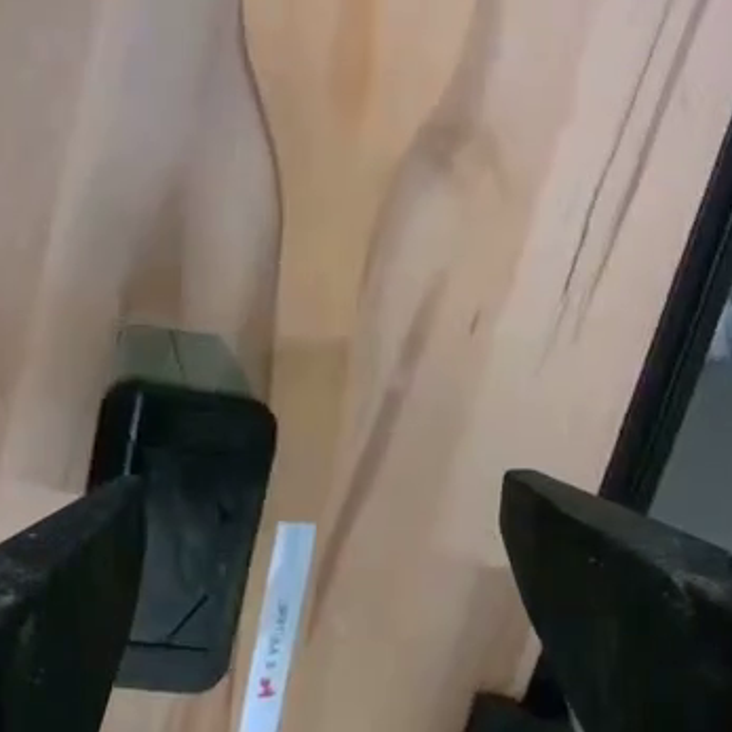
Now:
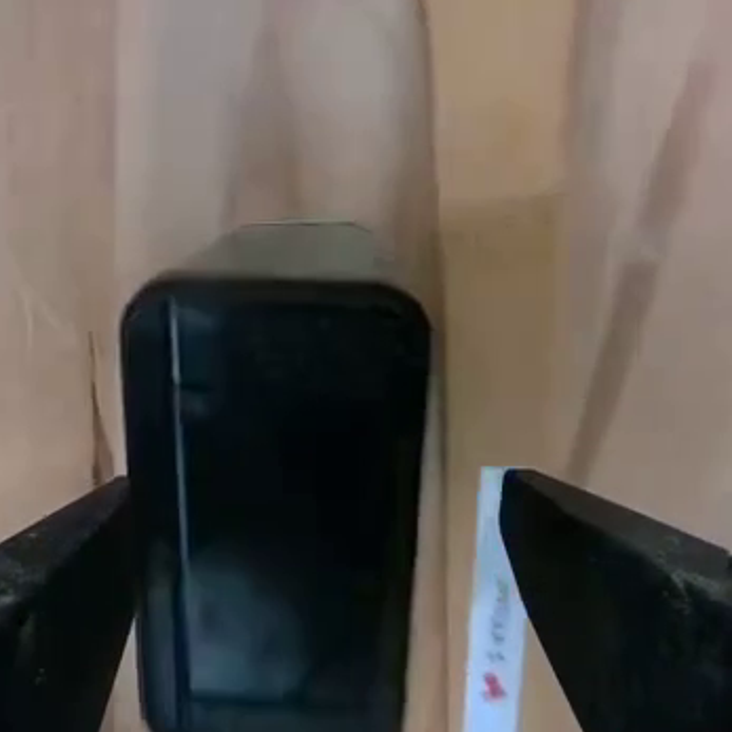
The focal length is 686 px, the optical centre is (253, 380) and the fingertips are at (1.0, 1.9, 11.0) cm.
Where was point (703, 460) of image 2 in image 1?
[422, 526]
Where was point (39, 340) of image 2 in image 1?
out of view
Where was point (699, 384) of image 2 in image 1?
[423, 473]
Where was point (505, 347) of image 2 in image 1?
[306, 434]
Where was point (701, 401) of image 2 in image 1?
[424, 485]
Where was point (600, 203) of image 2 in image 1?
[375, 347]
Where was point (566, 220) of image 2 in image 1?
[354, 354]
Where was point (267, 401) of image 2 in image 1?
[186, 461]
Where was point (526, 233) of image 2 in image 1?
[330, 360]
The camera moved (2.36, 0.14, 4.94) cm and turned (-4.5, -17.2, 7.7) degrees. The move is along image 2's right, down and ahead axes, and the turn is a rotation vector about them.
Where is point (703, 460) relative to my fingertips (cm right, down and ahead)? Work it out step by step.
In image 1: (422, 526)
Lens distortion: small, but there's too little parallax to triangulate reliably
Estimated depth: about 14.9 cm
Right of the camera = (x - centre x) * depth / focal length = (703 - 253) * 14.9 / 686 = 9.8 cm
Down from the camera = (y - centre y) * depth / focal length = (460 - 380) * 14.9 / 686 = 1.7 cm
Offset = (right, down, depth) - fingertips = (9.8, 1.7, 14.9) - (1.0, 1.9, 11.0) = (8.8, -0.2, 3.9) cm
Is that point where the fingertips would close? no
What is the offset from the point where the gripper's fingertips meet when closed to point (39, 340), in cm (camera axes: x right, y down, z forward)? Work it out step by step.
In image 1: out of view, so can't triangulate
Estimated depth: about 15.5 cm
Right of the camera = (x - centre x) * depth / focal length = (39 - 253) * 15.5 / 686 = -4.8 cm
Down from the camera = (y - centre y) * depth / focal length = (340 - 380) * 15.5 / 686 = -0.9 cm
Offset = (right, down, depth) - fingertips = (-4.8, -0.9, 15.5) - (1.0, 1.9, 11.0) = (-5.8, -2.8, 4.5) cm
Is that point where the fingertips would close? no
